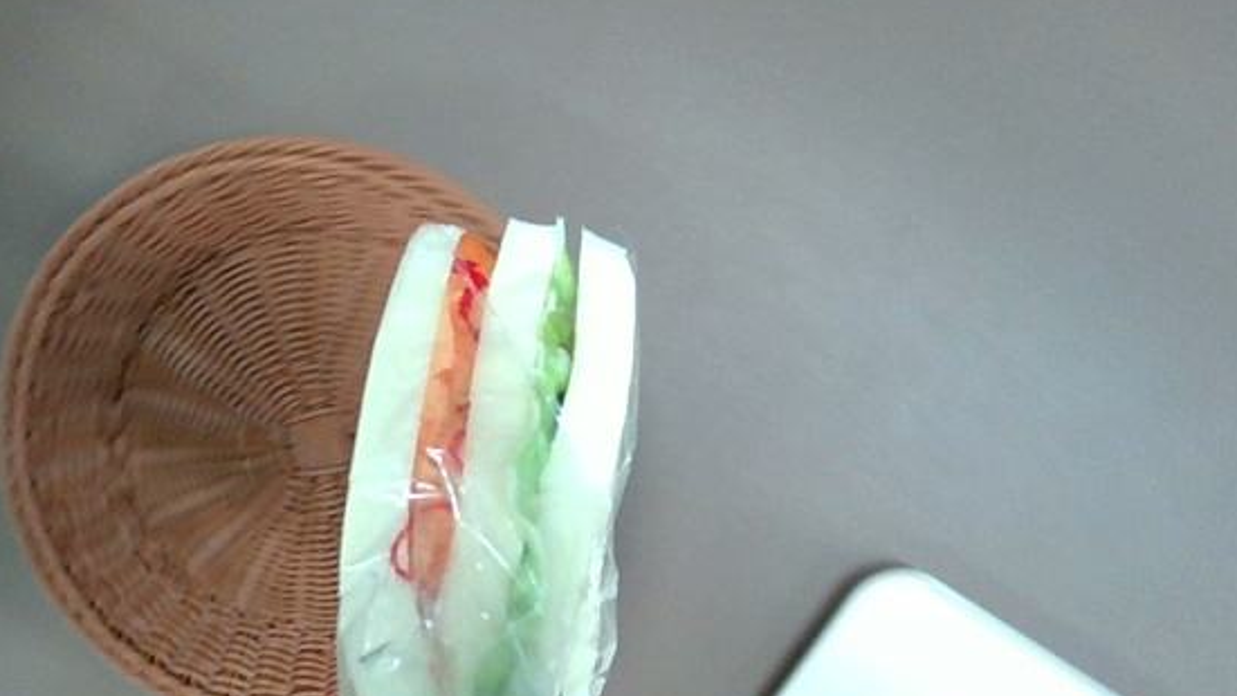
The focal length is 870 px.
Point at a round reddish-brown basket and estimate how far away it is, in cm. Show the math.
Location: (189, 349)
Endpoints: (131, 675), (301, 140)
Size in pixels = sqrt((301 - 131)^2 + (675 - 140)^2) = 561 px
True size: about 27.5 cm
Distance from the camera = focal length * true size / size in pixels = 870 * 27.5 / 561 = 42.6 cm
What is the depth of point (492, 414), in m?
0.14
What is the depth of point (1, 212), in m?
0.46
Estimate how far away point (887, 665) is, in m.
0.48
